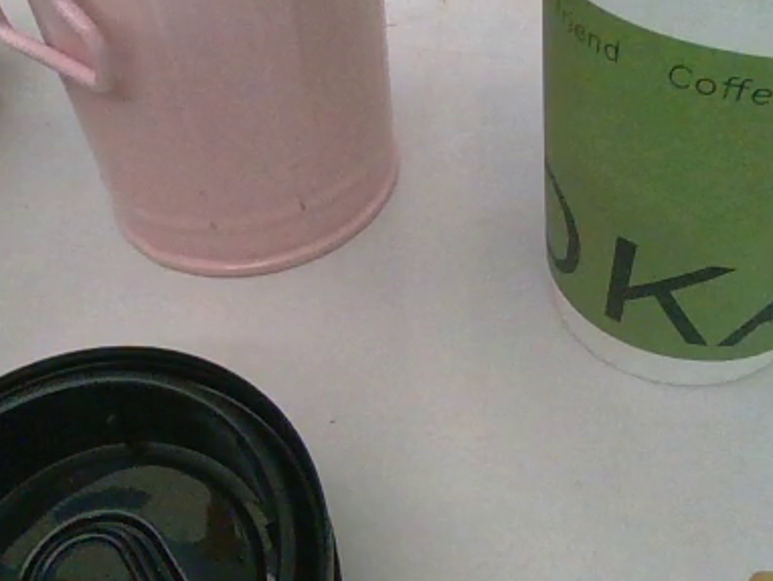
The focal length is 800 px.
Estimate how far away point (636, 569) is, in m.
0.162
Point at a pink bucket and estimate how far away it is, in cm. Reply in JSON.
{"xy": [199, 61], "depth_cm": 17.4}
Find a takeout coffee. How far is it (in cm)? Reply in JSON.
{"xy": [735, 173], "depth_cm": 13.1}
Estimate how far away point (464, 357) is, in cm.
20.1
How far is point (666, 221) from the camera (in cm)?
14.7
